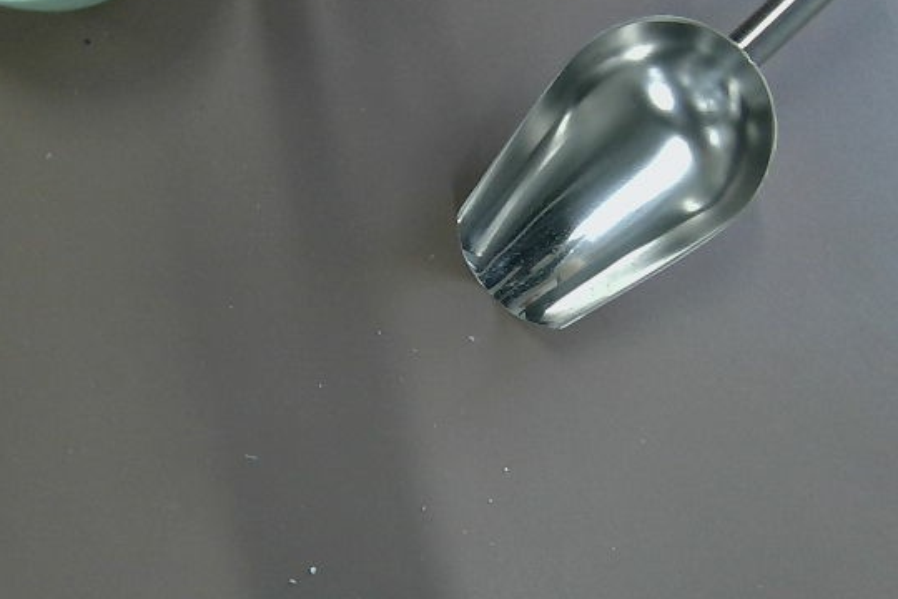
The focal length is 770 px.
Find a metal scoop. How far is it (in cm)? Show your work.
Location: (624, 173)
Edge pixels: (637, 20), (773, 155)
Span in the image = √((773 - 637)² + (155 - 20)²) = 192 px
Real span ≈ 8.0 cm
Depth = focal length × real span / span in the image = 770 × 8.0 / 192 = 32.1 cm
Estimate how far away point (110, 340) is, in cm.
36.7
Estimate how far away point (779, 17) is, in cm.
31.3
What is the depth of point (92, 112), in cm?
37.0
